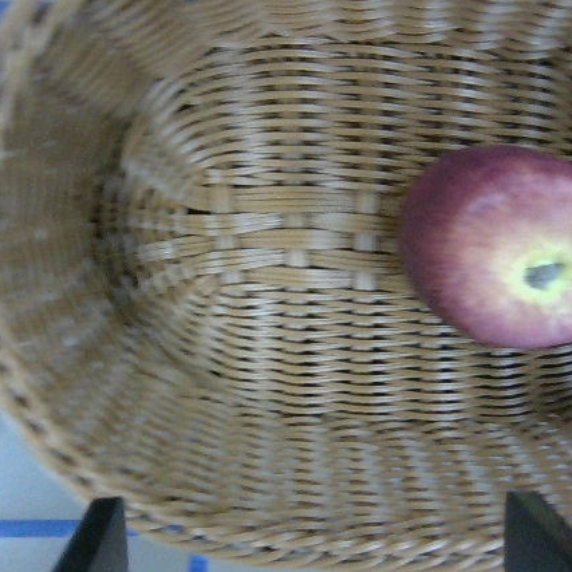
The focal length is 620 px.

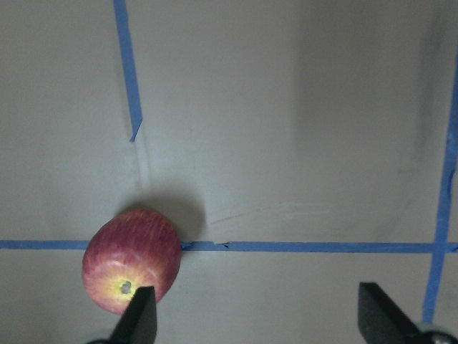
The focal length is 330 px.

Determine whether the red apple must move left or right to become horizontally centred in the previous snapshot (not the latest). left
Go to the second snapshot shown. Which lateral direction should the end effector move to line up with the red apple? left
